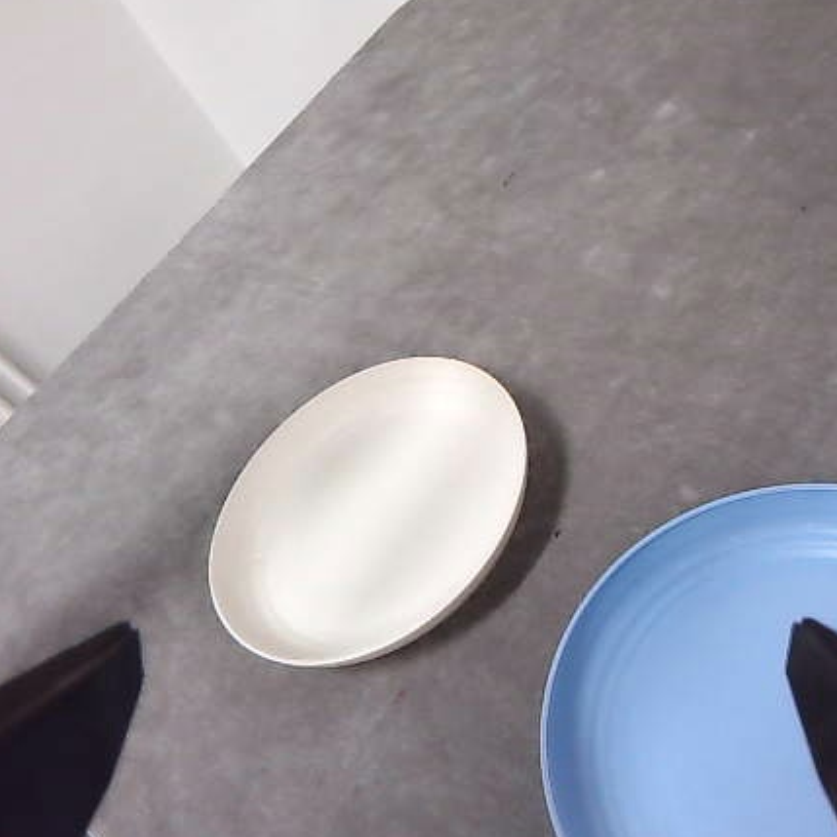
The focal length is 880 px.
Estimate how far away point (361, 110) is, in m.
0.810
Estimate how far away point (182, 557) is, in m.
0.556
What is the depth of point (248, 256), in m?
0.742
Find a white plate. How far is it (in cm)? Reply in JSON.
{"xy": [373, 510], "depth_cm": 49.5}
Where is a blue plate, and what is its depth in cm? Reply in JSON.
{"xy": [685, 797], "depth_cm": 33.5}
